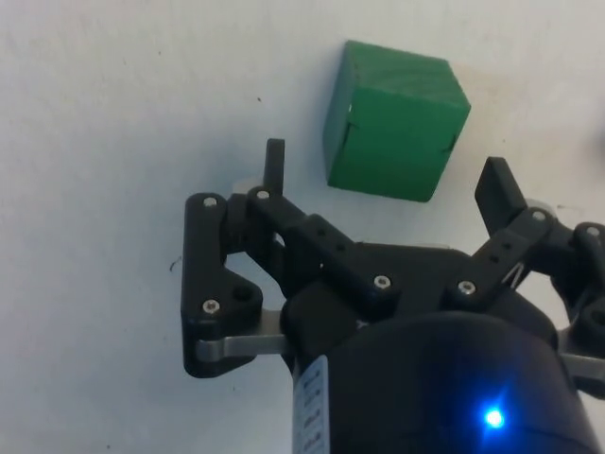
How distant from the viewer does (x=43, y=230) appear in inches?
13.05

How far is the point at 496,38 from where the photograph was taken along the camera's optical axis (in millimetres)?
265

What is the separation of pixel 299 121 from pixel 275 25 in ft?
0.160

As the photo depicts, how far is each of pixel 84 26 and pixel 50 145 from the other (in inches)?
2.69

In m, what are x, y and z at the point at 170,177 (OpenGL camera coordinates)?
(-0.072, 0.032, -0.310)

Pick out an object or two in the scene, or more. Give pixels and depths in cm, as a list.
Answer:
- green block (395, 121): 23.7 cm

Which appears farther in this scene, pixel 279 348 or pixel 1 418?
pixel 1 418

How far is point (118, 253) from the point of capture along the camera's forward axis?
0.342m

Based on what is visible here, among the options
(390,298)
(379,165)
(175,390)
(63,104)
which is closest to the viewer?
(390,298)

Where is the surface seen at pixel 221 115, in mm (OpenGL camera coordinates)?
(-41, 61, -287)

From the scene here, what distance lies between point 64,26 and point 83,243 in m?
0.127

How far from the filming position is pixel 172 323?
1.251ft

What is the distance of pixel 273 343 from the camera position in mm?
146

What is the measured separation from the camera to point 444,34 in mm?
263

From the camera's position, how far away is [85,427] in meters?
0.453

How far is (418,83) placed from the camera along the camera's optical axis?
24.2cm

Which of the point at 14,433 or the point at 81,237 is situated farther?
the point at 14,433
